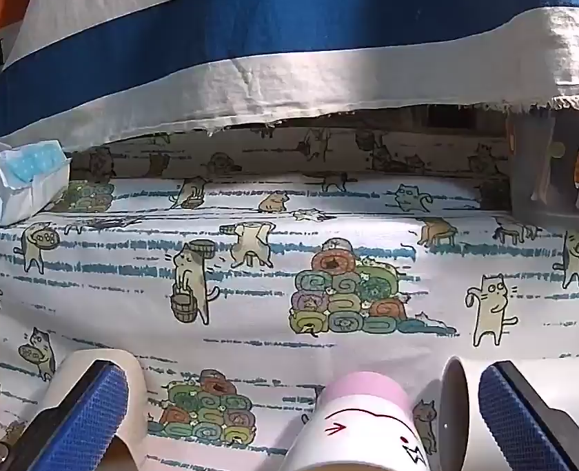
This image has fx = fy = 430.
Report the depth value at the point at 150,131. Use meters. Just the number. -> 0.317
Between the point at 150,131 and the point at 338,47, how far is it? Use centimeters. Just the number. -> 15.8
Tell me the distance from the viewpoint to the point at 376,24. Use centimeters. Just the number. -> 27.0
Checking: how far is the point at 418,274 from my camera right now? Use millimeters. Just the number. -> 259
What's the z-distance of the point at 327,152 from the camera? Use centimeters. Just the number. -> 40.8
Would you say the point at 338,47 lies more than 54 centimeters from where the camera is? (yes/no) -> no
